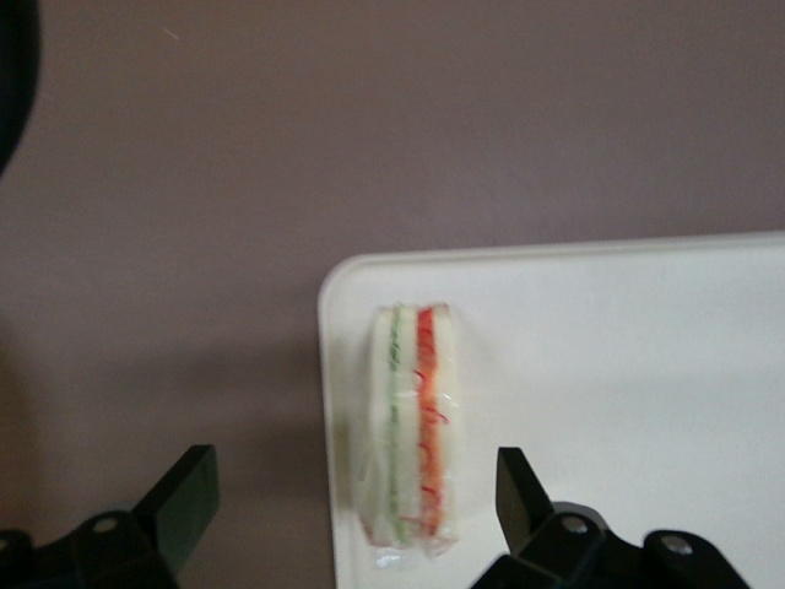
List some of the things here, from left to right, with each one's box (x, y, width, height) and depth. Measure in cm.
1. white tray: [319, 234, 466, 355], 31.4 cm
2. wrapped sandwich: [354, 304, 104, 258], 23.9 cm

